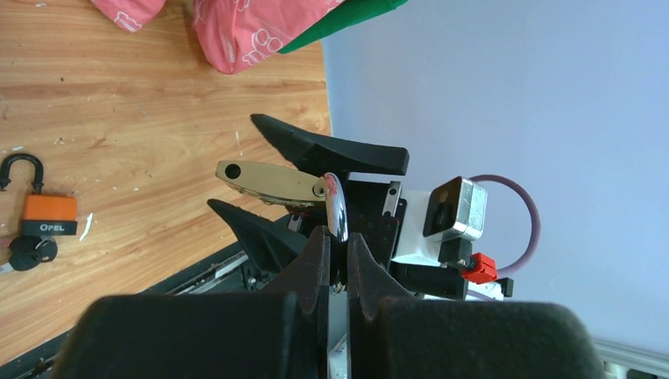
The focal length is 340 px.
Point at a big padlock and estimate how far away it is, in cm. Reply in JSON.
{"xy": [50, 209], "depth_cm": 35.5}
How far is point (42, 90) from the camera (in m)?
0.359
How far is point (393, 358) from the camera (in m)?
0.032
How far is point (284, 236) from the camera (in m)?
0.222
